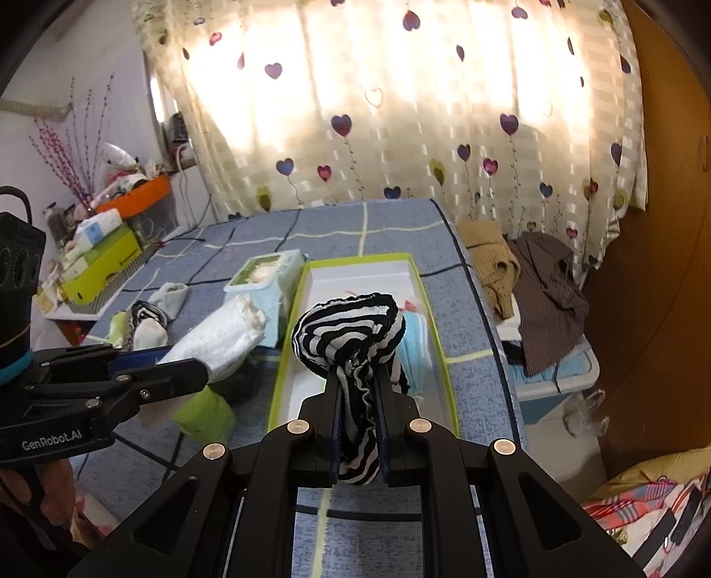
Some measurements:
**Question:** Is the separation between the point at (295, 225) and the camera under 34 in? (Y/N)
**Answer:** Y

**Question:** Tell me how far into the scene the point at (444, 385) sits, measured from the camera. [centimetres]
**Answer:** approximately 22.1 cm

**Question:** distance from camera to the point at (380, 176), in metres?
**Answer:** approximately 0.671 m

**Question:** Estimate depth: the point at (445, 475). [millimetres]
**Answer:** approximately 57 mm

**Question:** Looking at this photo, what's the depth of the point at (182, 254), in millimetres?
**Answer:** approximately 594 mm

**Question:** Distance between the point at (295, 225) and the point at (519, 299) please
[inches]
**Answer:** approximately 22.7 in

